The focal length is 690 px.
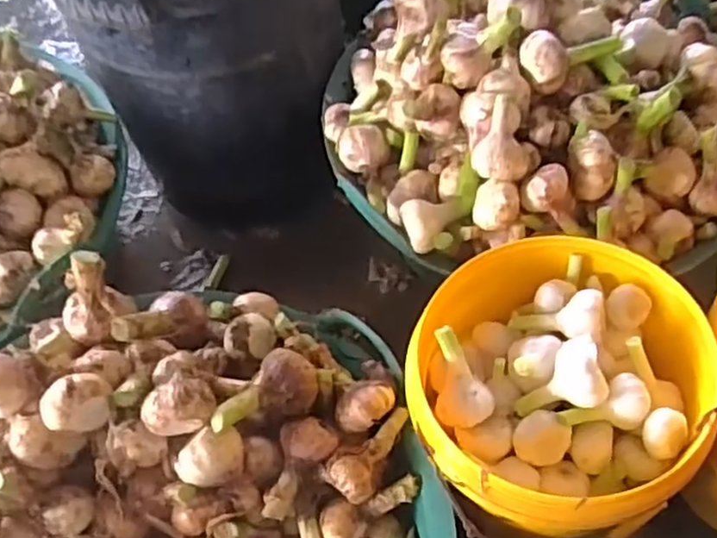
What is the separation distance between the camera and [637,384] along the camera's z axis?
568 millimetres

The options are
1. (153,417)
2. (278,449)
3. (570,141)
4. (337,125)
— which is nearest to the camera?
(153,417)

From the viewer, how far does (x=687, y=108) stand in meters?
0.817

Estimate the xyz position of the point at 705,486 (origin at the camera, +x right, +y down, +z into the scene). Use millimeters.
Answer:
(366, 228, 665)

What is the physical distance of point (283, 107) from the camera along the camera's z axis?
0.919 m

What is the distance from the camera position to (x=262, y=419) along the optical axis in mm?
642

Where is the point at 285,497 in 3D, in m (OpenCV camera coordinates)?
(-0.064, 0.203, 0.597)

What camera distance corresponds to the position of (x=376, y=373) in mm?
656

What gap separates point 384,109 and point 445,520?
1.572ft

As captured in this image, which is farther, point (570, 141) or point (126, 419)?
point (570, 141)

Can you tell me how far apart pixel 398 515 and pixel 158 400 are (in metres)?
0.249

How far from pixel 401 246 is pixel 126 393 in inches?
12.72

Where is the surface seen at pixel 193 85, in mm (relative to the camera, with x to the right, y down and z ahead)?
(-180, -197, 854)

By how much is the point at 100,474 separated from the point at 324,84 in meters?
0.561

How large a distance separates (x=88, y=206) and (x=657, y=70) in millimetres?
692

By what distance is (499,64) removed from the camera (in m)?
0.781

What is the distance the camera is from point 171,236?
3.543 feet

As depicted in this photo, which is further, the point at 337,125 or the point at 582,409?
the point at 337,125

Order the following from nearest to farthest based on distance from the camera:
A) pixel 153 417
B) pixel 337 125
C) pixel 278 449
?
pixel 153 417
pixel 278 449
pixel 337 125

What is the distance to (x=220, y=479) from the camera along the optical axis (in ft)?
1.922

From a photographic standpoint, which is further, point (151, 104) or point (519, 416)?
point (151, 104)

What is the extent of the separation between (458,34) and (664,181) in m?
0.277

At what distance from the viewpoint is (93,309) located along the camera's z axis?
0.675 metres
